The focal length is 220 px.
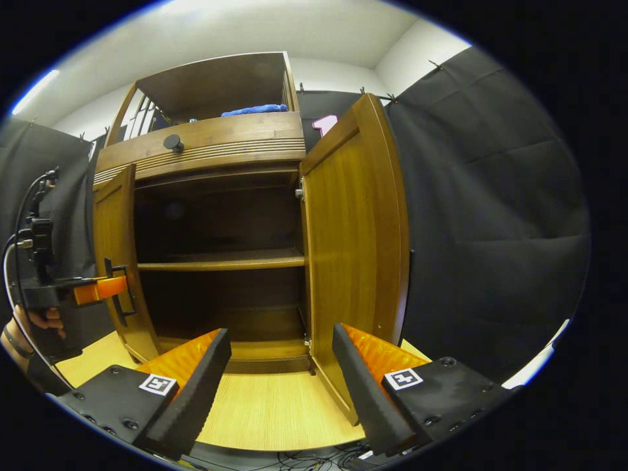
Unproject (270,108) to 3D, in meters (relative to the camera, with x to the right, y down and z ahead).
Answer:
(-0.043, -0.172, 0.202)

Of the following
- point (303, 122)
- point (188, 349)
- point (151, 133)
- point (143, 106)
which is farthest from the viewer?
point (303, 122)

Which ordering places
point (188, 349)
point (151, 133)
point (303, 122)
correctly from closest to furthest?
point (188, 349), point (151, 133), point (303, 122)

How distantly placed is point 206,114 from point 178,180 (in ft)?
1.048

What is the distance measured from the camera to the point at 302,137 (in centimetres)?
19.6

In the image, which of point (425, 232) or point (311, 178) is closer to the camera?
point (311, 178)

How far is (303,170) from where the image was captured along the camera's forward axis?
7.56 inches

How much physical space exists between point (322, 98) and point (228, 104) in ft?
0.891

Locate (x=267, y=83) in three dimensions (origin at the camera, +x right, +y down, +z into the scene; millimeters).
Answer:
(-71, -345, 305)

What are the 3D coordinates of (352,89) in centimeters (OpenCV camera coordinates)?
(15.4, -53.4, 51.7)

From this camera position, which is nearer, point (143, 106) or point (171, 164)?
point (171, 164)

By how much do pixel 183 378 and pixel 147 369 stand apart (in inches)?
0.77

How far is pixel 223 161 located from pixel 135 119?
0.731ft

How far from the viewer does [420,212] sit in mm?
535

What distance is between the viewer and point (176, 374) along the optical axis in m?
0.057

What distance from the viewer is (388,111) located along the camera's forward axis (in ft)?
1.854

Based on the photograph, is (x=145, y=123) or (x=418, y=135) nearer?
(x=145, y=123)

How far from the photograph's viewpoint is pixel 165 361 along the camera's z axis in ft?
0.211

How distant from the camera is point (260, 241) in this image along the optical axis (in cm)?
38.4

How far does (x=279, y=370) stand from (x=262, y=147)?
305 mm

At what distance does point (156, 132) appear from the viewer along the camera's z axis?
159 mm

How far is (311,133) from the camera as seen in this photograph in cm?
47.0

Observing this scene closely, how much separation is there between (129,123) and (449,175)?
0.683 m
